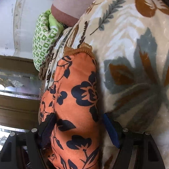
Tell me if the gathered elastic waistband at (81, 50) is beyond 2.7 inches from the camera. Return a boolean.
true
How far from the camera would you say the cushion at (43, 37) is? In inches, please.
The depth is 15.9 inches.
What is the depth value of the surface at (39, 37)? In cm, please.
I'd estimate 41.5 centimeters.
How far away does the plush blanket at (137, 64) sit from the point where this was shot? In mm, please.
92 millimeters, roughly.
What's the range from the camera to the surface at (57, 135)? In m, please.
0.094 meters.
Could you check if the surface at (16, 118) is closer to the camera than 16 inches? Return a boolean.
false
